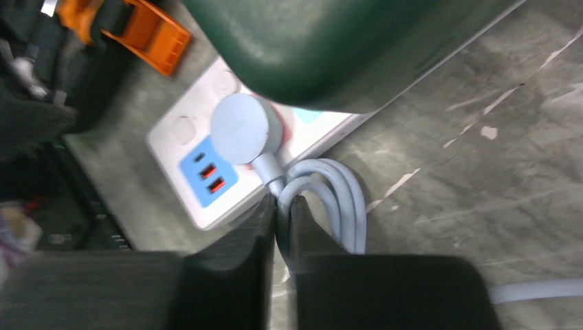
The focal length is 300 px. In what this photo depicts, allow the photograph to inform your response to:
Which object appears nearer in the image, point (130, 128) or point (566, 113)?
point (566, 113)

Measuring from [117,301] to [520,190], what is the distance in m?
0.171

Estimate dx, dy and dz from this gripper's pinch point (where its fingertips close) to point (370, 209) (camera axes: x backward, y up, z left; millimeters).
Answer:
(-25, -8, -49)

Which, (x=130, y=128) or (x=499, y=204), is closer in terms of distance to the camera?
(x=499, y=204)

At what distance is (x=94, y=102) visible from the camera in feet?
0.807

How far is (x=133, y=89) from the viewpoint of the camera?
24.5cm

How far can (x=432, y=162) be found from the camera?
6.27 inches

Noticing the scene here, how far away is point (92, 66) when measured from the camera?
0.732 feet

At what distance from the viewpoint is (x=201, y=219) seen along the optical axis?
18.6cm

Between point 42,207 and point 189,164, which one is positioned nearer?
point 189,164

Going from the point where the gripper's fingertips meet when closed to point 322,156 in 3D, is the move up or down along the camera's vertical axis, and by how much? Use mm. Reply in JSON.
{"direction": "up", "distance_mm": 23}

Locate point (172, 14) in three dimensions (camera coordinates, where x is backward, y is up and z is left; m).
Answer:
(-0.221, 0.111, 0.093)

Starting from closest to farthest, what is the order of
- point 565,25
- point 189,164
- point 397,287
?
point 397,287 < point 565,25 < point 189,164

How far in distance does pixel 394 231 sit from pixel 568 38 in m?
0.121

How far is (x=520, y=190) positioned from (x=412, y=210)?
5.1cm

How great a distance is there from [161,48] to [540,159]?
0.245 metres

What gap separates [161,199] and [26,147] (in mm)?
93

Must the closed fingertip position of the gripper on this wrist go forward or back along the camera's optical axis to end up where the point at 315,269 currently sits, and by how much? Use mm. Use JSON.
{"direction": "back", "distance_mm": 117}

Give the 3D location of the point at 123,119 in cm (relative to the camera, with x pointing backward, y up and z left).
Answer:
(-25.3, 3.8, 14.8)

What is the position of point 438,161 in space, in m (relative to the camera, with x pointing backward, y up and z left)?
(-0.158, 0.001, -0.075)

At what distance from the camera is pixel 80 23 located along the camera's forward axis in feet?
0.735

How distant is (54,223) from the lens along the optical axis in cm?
29.0

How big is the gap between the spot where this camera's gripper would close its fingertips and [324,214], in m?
0.045

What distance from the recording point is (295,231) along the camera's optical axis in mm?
95

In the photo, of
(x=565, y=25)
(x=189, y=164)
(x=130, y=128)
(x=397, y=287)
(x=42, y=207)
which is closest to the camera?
(x=397, y=287)

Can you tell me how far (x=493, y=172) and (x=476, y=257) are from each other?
0.045m

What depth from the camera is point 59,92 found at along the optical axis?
249 millimetres
